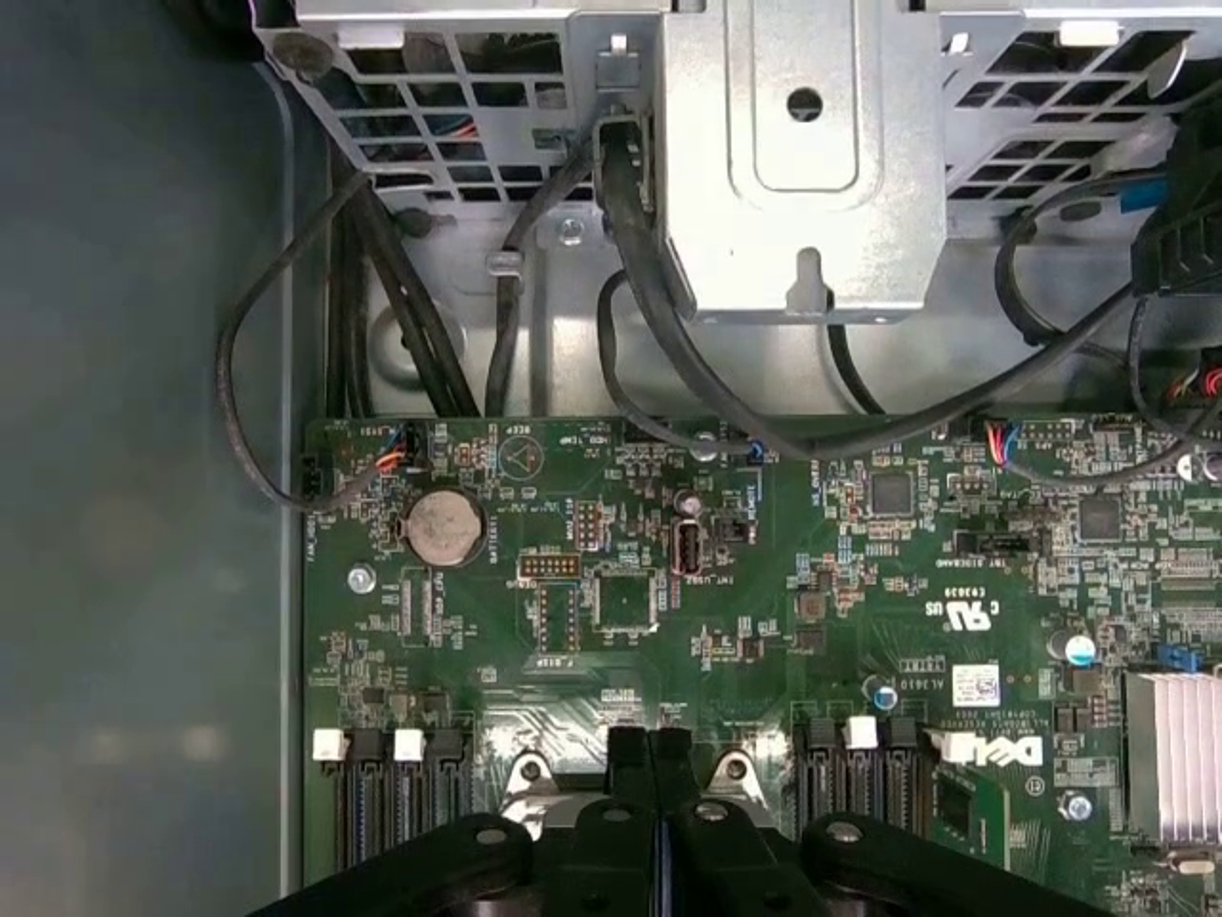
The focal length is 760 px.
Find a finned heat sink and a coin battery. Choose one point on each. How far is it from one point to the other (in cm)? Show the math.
Finned heat sink: pixel (1169, 755), depth ≈ 19.6 cm
Coin battery: pixel (443, 522), depth ≈ 20.3 cm
Offset across the image ≈ 20.0 cm
Depth offset = 20.3 − 19.6 = 0.7 cm
Distance = √(offset across the image² + depth offset²) = √(20.0² + 0.7²) = 20.0 cm
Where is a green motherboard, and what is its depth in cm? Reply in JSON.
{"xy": [764, 612], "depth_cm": 20.8}
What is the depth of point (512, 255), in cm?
22.2
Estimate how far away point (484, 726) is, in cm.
20.7
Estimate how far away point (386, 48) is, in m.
0.143
